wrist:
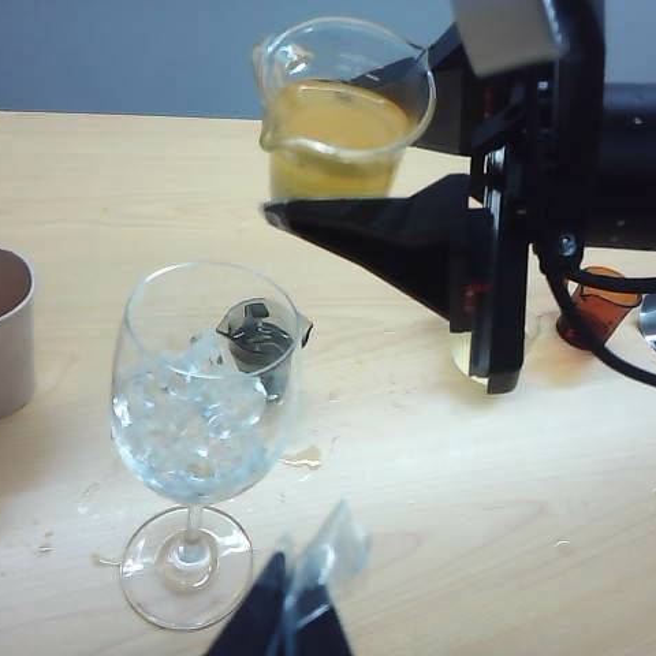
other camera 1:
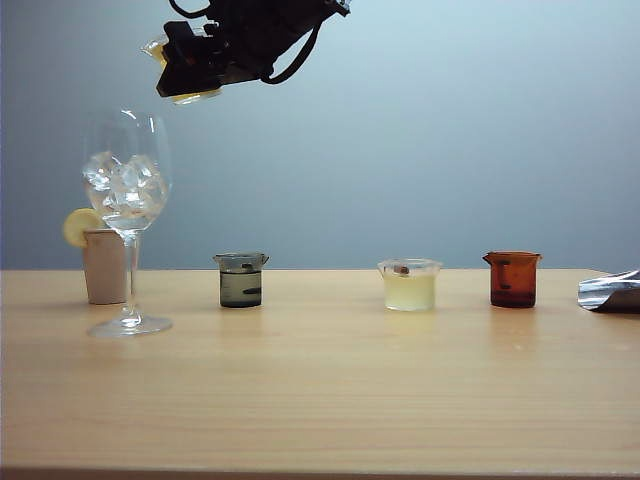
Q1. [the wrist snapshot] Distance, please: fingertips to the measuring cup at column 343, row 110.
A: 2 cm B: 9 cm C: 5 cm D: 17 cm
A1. D

